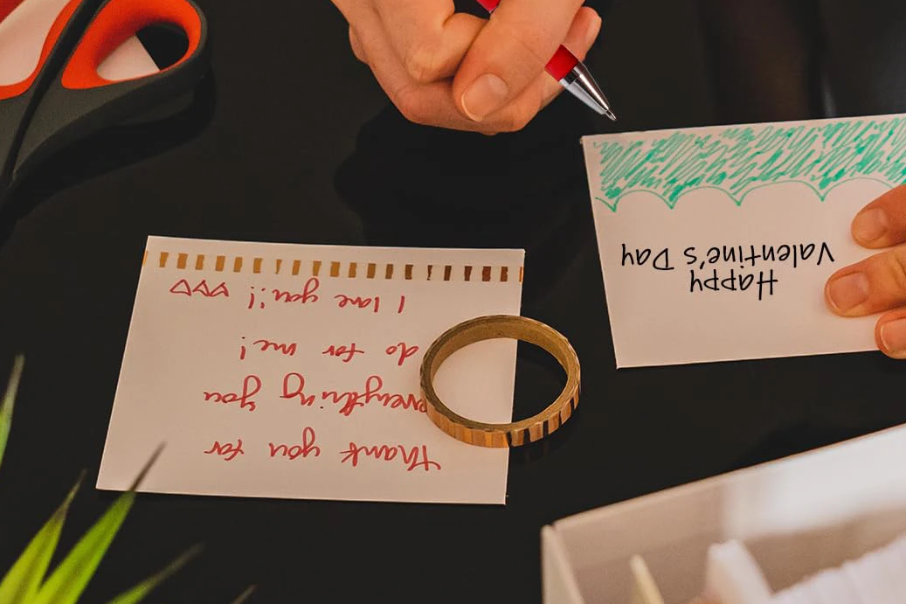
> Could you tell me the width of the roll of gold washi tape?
Around 4.6 cm, I'd say.
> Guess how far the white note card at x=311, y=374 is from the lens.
64.8 cm from the camera.
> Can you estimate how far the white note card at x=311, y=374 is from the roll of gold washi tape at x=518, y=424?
About 6.5 cm, straight-line.
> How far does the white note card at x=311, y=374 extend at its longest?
11.4 cm or so.
